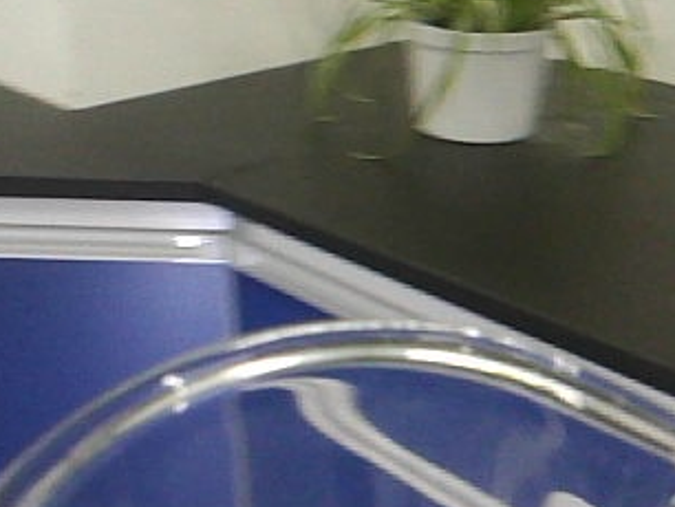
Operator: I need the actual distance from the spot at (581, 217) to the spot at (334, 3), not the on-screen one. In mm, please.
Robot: 716 mm
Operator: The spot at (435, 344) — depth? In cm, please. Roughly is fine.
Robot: 12 cm
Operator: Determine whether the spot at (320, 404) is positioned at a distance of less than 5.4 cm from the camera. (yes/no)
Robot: No
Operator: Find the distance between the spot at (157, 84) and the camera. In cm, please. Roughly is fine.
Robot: 146 cm
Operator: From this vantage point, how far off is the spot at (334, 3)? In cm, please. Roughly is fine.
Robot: 165 cm
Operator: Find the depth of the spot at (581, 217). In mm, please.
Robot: 1072 mm
